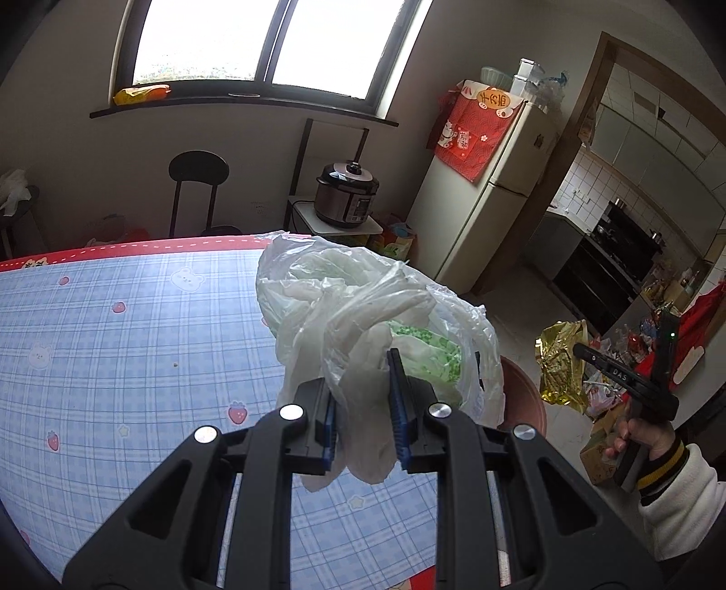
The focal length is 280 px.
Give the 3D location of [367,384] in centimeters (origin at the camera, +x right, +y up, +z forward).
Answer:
(0.2, -3.3, 9.6)

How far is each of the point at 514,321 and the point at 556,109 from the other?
1.60 metres

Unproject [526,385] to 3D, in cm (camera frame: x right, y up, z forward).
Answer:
(36.9, -21.4, 53.1)

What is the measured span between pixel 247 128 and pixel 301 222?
538 mm

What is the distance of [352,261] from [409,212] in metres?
1.76

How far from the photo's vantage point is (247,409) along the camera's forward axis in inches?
12.12

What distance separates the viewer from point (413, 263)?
184.4 cm

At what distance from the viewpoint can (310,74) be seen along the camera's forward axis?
1.11 m

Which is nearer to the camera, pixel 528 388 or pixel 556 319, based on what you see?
pixel 528 388

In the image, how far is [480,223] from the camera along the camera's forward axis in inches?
56.89

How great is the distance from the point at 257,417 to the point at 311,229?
1028mm

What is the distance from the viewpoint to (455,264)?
1624 mm

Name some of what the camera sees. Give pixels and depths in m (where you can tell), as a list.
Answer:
- wrapper [561, 363]: 0.309 m
- table [114, 345]
- crumpled clear plastic bag [363, 313]

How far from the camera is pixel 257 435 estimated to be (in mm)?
64

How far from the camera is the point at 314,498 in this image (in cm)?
25.1

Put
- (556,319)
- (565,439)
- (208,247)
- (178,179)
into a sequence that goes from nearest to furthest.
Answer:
(208,247)
(178,179)
(565,439)
(556,319)

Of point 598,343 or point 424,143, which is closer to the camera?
point 424,143

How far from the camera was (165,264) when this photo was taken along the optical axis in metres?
0.43
